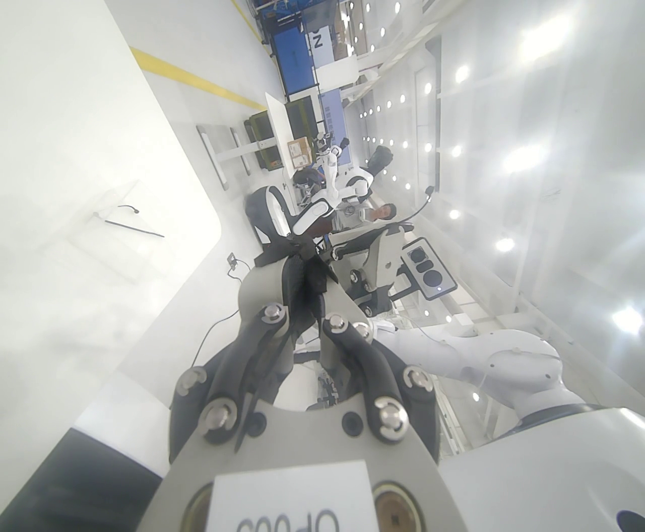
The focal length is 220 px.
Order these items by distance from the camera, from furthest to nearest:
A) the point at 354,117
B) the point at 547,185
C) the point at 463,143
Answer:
1. the point at 354,117
2. the point at 463,143
3. the point at 547,185

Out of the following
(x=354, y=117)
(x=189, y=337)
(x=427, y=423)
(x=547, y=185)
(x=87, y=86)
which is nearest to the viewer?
(x=427, y=423)

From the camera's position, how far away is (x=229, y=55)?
8.907 feet

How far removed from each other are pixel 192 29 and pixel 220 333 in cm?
261.9

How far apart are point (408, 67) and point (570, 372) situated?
22.045ft

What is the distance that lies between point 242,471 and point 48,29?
0.47 metres

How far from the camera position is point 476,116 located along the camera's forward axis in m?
3.90

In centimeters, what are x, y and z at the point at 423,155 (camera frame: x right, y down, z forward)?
(280.8, -269.8, 559.4)

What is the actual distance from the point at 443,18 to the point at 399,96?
5.969ft

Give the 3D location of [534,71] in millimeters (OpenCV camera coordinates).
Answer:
(2908, -2498, 2906)

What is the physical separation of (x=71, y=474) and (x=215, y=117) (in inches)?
95.34

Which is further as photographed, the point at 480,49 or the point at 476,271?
the point at 476,271

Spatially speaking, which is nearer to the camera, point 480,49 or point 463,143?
point 480,49

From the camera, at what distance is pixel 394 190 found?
6252 millimetres

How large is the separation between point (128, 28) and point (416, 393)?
6.892ft

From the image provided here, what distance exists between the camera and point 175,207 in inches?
15.40

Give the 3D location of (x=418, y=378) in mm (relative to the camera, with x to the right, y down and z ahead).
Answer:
(35, 37, 73)

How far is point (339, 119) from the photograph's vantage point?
544.3cm

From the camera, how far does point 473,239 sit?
4.59m

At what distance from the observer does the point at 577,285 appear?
3.01 metres

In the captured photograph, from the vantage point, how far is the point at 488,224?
13.760ft

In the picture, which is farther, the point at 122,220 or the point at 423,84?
the point at 423,84

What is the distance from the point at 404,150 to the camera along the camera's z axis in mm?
6033
